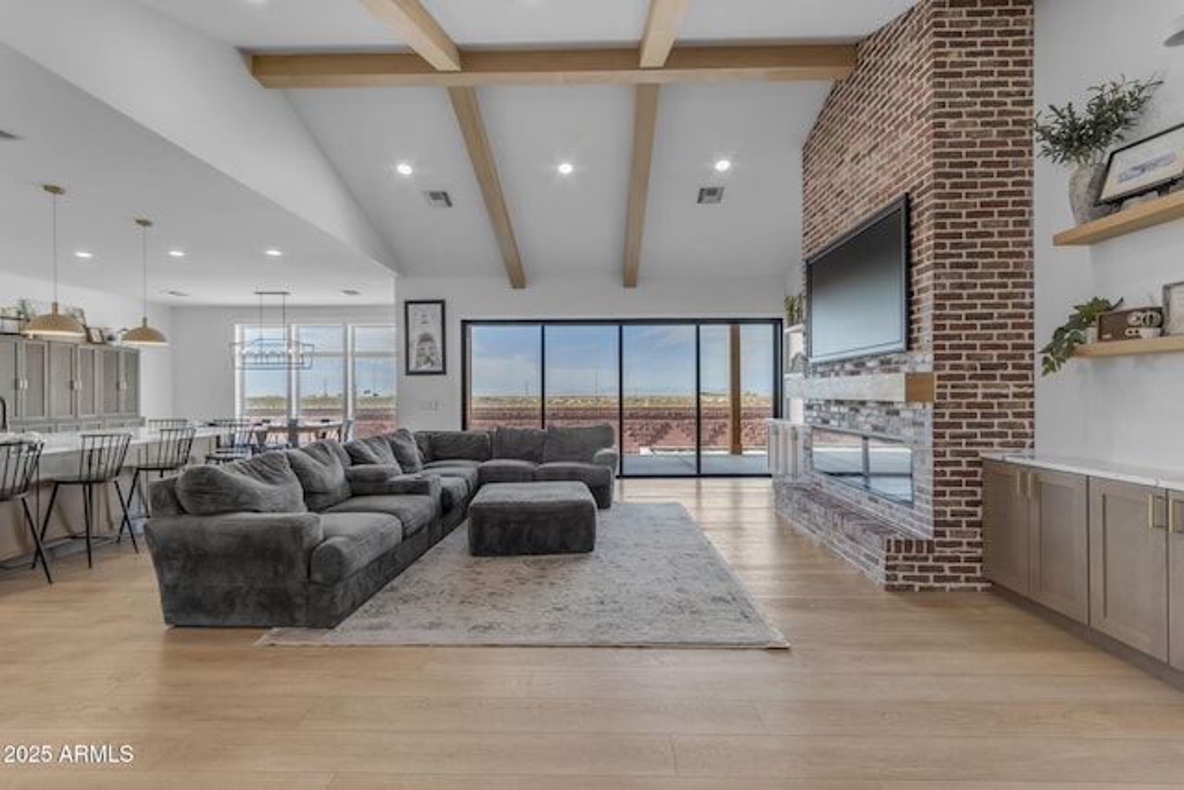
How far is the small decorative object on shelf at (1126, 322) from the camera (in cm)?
300.6
